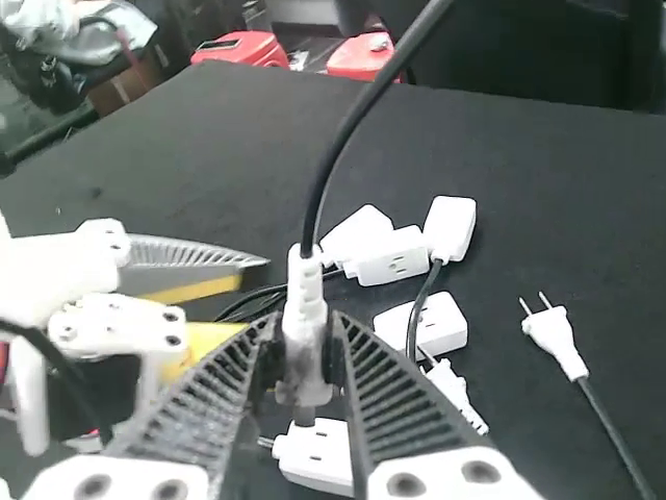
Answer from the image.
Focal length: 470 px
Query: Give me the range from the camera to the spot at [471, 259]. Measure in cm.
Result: I'd say 30.9 cm.
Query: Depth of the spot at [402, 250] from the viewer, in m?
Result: Roughly 0.305 m.
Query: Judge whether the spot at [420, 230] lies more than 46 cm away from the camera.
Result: No.
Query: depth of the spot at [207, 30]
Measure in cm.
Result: 184.4 cm, roughly.
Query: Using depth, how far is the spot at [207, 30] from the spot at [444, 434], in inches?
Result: Estimated: 79.4 in.
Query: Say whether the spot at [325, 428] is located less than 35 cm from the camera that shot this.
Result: Yes.
